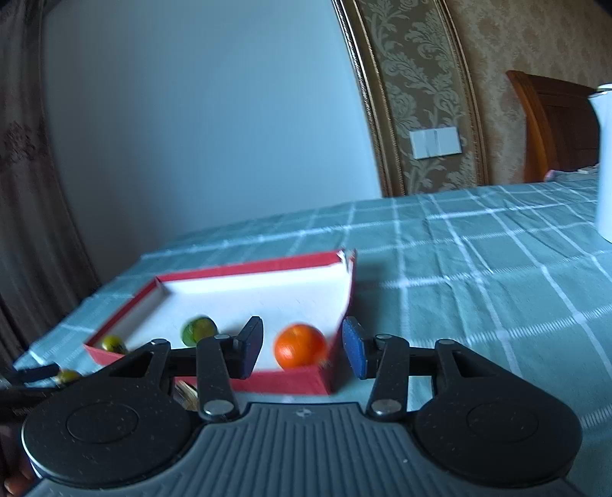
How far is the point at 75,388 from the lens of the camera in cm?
5.0

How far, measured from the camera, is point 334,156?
2.910 ft

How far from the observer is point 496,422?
4.3 cm

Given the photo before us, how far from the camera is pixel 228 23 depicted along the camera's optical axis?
0.710 m

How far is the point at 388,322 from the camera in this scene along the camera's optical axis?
262 millimetres

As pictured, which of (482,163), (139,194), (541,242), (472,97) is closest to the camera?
(541,242)

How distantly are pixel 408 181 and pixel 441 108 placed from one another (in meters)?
0.278

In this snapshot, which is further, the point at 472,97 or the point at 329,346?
the point at 472,97

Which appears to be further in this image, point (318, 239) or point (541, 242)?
point (318, 239)

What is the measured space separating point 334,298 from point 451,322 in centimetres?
13.4

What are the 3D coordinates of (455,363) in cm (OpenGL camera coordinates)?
(4.5, -3.2, -7.1)

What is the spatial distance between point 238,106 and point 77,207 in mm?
808

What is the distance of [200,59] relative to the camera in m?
0.762

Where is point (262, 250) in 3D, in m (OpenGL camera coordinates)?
(-0.077, 0.011, -0.535)

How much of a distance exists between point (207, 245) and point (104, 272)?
758 mm

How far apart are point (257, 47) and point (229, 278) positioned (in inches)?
31.39

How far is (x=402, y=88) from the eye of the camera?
73.6cm

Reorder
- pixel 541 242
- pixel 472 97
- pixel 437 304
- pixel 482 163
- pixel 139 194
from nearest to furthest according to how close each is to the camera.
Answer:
pixel 437 304 → pixel 541 242 → pixel 472 97 → pixel 482 163 → pixel 139 194

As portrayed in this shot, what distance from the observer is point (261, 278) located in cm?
38.7

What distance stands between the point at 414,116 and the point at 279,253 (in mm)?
639

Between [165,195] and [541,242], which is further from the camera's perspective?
[165,195]

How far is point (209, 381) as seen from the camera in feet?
0.217

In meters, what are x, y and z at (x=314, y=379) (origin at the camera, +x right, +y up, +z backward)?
(0.008, -0.089, -0.192)
